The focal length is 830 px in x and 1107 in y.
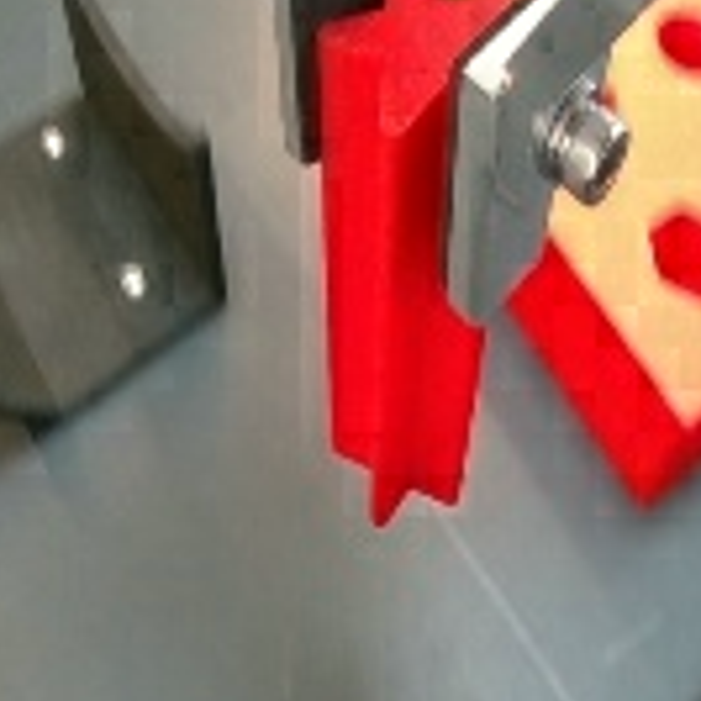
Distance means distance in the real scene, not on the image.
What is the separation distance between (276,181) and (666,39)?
190mm

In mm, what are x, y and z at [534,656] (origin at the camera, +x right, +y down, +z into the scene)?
(66, 82, 292)

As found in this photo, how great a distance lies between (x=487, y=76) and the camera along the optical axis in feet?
0.352

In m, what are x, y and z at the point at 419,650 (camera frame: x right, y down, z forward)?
(0.025, 0.080, 0.292)

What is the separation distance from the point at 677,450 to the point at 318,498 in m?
0.132

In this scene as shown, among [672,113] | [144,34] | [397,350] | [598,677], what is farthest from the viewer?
[144,34]

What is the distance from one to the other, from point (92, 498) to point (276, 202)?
0.431 feet

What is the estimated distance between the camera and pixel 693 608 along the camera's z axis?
0.301m

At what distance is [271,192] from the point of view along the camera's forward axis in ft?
1.259

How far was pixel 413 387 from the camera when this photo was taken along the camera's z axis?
0.564 ft

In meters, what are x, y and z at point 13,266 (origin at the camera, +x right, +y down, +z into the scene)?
(-0.143, -0.027, 0.352)

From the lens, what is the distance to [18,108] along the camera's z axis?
15.87 inches

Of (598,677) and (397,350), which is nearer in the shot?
(397,350)

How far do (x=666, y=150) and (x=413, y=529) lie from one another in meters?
0.155

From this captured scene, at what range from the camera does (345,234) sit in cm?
15.3

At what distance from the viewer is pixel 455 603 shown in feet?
0.983

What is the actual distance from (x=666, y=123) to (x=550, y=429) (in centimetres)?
10.8

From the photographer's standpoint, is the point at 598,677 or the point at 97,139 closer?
the point at 598,677

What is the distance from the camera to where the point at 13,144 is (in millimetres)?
382

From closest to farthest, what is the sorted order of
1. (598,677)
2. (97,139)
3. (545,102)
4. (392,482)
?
(545,102) → (392,482) → (598,677) → (97,139)

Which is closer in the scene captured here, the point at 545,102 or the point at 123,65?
the point at 545,102

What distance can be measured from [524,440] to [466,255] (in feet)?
0.700

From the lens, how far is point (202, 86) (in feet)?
1.355
